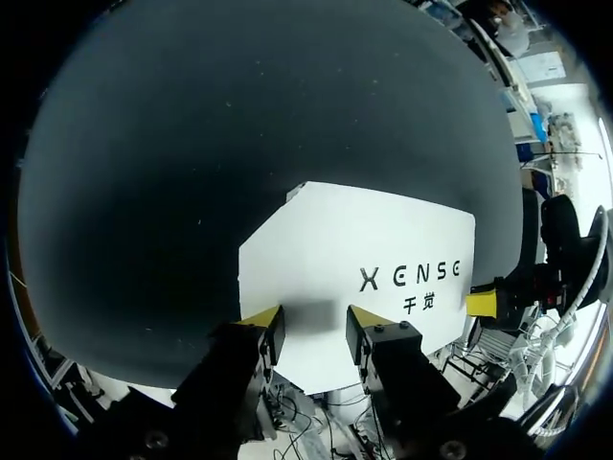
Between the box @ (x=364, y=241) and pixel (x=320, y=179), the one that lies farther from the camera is pixel (x=320, y=179).
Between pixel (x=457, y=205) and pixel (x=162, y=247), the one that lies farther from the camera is pixel (x=457, y=205).
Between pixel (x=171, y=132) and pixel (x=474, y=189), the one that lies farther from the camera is pixel (x=474, y=189).
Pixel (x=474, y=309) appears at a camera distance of 17.3 cm.
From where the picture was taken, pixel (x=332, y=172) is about 16.2 cm away.
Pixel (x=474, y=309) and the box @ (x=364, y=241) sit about 18.2 cm from each other.
